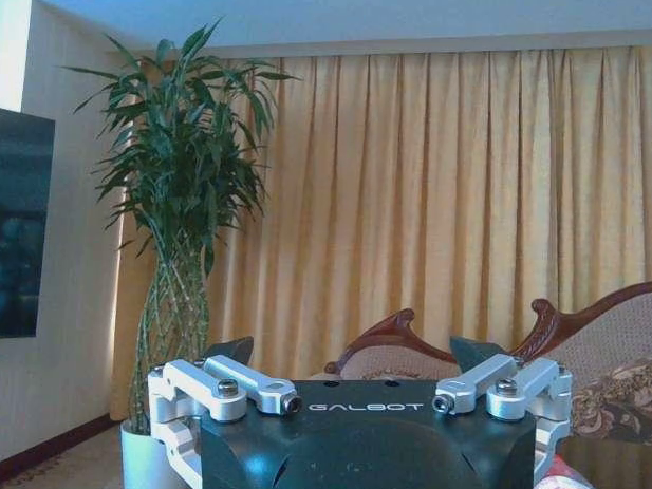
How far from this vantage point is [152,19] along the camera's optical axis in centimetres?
212.6

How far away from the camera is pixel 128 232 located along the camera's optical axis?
2.606 metres

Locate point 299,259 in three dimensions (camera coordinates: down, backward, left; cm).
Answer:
(8.7, -246.7, 15.5)

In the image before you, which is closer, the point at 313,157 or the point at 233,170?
the point at 233,170

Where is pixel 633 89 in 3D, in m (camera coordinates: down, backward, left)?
(-0.846, -2.230, -1.674)

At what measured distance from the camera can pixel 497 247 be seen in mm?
2244

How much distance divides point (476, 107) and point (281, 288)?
1.534 meters

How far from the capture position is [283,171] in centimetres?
251.7

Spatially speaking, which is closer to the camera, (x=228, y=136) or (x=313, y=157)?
(x=228, y=136)

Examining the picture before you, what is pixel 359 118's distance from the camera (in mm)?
2467

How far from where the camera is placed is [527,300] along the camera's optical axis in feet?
7.073

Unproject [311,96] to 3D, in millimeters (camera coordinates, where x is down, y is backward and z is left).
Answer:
(-898, -2529, 89)

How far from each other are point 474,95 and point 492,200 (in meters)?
0.619

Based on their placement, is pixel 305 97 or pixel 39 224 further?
pixel 305 97

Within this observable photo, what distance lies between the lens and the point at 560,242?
221.2 cm

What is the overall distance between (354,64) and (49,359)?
7.687ft

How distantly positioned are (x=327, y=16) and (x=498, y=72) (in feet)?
3.366

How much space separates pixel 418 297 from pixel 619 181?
49.05 inches

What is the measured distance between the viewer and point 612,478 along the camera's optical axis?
1.588 ft

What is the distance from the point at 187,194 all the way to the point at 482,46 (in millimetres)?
1787

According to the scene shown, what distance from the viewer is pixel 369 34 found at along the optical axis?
2.196 meters
